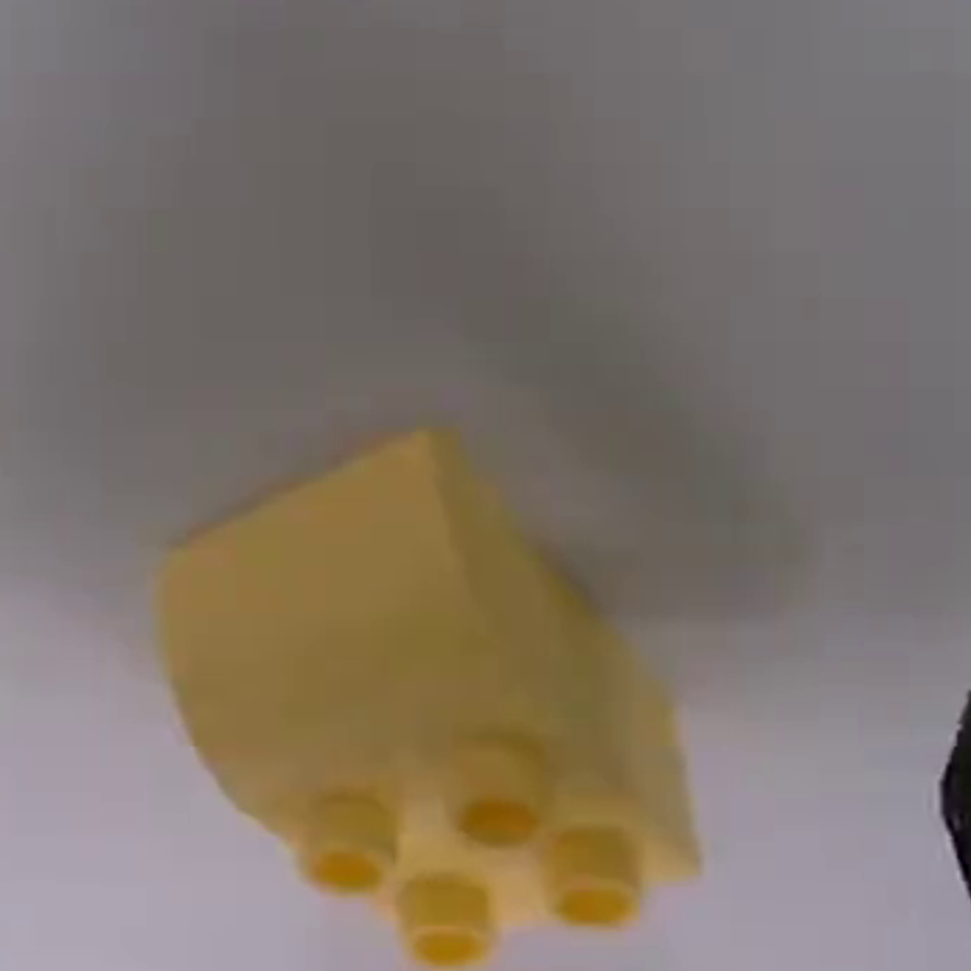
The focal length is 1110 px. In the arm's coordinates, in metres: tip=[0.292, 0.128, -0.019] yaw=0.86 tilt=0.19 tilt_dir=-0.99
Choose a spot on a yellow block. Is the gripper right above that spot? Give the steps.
Yellow block: at (399, 691)
Where the gripper would land: (426, 758)
Offset right in the image: about -0.003 m
Offset up in the image: about 0.008 m
Image right, in the arm's axes = (cos(yaw), sin(yaw)) = (cos(0.86), sin(0.86)) = (0.652, 0.758)
Image up, in the arm's axes = (-sin(yaw), cos(yaw)) = (-0.758, 0.652)
Move = offset right * image right + offset up * image up = -0.003 * (0.652, 0.758) + 0.008 * (-0.758, 0.652) = (-0.008, 0.003) m
Target = tip + move = (0.292, 0.128) + (-0.008, 0.003) = (0.284, 0.131) m
Distance to move = sqrt((-0.008)^2 + 0.003^2) = 0.009 m
Lined up (within 0.02 m)? 0.009 < 0.02, so yes
